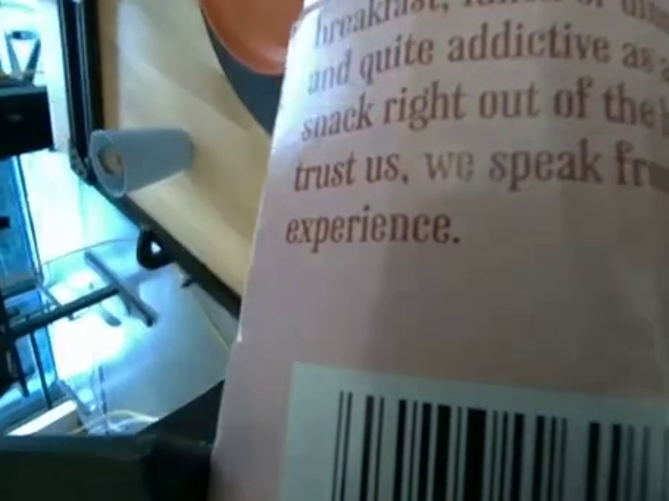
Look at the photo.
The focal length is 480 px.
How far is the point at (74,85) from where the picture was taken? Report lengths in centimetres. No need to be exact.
75 centimetres
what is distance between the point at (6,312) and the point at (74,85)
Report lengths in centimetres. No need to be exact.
192 centimetres
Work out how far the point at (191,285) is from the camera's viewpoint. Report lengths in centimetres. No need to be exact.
258 centimetres
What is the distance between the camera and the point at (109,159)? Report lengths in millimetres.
582 millimetres
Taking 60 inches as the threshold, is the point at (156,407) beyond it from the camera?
yep
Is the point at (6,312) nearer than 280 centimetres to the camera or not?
yep
